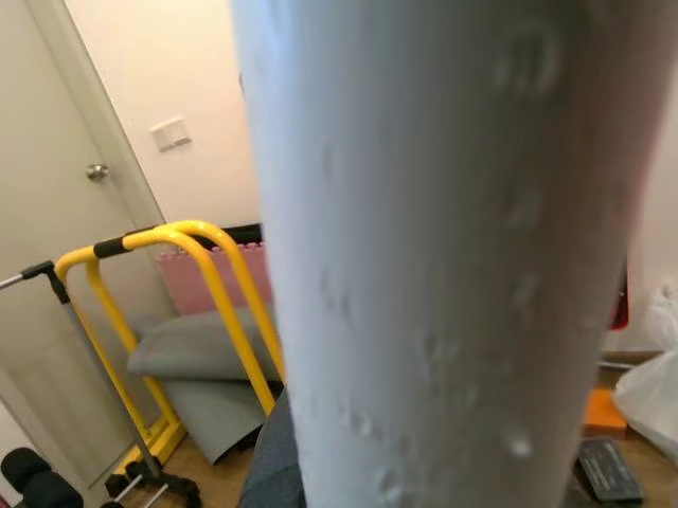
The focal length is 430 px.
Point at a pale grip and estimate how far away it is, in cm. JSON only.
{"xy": [424, 254], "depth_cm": 4.9}
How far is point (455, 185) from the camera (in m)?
0.06
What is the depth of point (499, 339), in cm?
5.1
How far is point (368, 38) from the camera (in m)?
0.06
